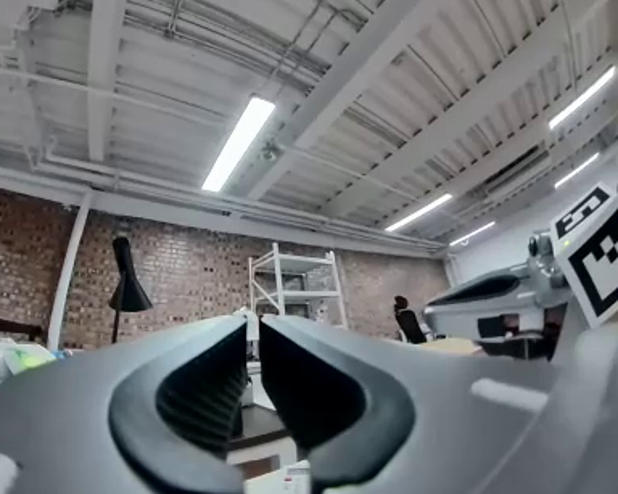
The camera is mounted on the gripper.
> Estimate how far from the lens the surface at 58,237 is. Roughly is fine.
172 cm
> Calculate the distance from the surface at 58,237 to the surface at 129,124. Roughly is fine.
146 cm
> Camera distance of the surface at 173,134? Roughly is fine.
203 cm
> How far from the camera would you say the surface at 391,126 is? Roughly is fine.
267 cm
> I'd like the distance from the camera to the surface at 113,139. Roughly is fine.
184 cm
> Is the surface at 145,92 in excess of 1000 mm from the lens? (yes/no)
yes
